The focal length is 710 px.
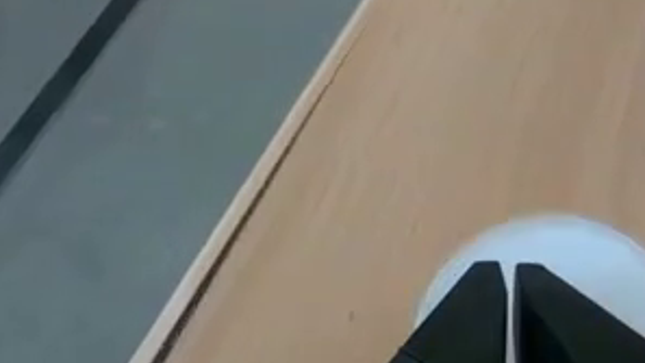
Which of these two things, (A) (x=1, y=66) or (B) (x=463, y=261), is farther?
(A) (x=1, y=66)

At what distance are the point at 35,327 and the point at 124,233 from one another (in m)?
0.21

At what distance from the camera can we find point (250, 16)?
58.82 inches

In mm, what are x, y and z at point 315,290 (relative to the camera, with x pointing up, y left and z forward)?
(-29, 1, 195)

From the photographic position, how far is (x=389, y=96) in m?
0.21

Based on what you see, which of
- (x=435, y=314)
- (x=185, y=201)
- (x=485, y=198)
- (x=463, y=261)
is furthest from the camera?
(x=185, y=201)

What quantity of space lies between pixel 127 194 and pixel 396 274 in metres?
1.26

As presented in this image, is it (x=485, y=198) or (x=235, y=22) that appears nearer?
(x=485, y=198)

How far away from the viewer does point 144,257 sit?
1324 millimetres

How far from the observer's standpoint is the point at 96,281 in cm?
133.3

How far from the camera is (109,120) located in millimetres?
1487

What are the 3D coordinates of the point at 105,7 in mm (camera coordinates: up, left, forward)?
(381, 464, 1630)

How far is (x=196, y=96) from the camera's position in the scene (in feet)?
4.74

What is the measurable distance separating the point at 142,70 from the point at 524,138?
1405 millimetres

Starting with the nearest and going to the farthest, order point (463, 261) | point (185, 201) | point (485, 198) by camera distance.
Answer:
point (463, 261) → point (485, 198) → point (185, 201)

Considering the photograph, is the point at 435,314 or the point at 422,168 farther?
the point at 422,168

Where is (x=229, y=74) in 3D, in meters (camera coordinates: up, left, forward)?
(0.212, 0.178, 1.445)

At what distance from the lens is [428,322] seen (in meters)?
0.08

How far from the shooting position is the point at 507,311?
0.288ft

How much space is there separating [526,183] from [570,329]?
11.6 cm

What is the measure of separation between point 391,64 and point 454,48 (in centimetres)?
2.0

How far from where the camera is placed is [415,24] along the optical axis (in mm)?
221
